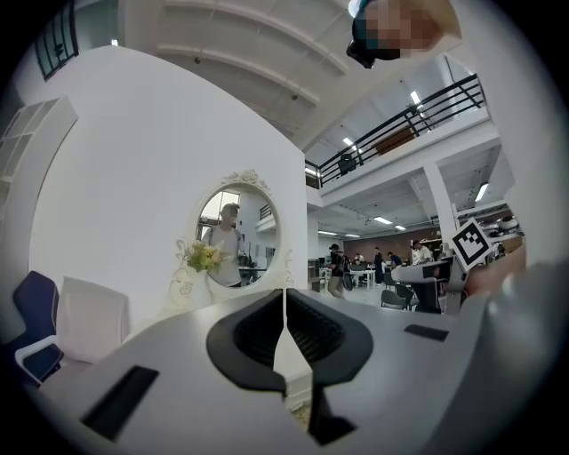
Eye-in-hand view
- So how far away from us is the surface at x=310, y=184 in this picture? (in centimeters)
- 364.1 centimeters
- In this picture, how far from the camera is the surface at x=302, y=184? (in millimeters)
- 1024 millimeters
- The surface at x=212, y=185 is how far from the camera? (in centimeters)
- 63.4 centimeters
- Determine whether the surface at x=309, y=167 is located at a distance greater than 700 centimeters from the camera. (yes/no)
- No
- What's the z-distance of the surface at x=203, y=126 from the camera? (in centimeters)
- 64.5 centimeters
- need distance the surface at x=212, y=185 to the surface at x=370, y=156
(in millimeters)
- 3250 millimeters
